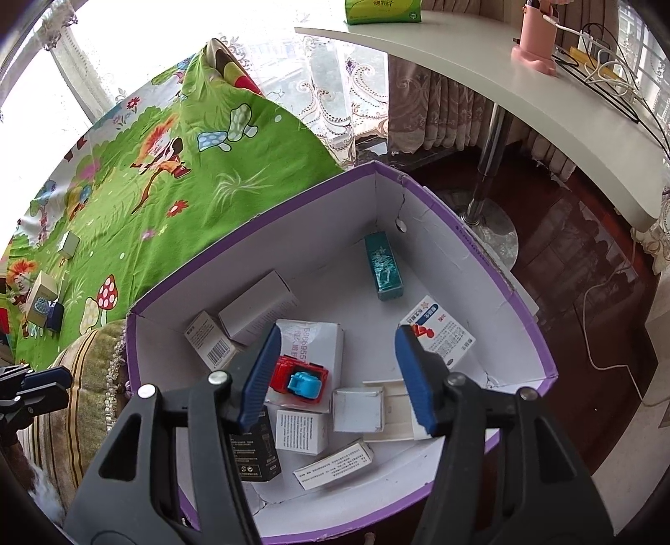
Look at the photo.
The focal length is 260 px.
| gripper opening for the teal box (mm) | 27 |
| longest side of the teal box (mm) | 77 |
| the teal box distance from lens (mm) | 267 |
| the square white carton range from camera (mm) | 199 |
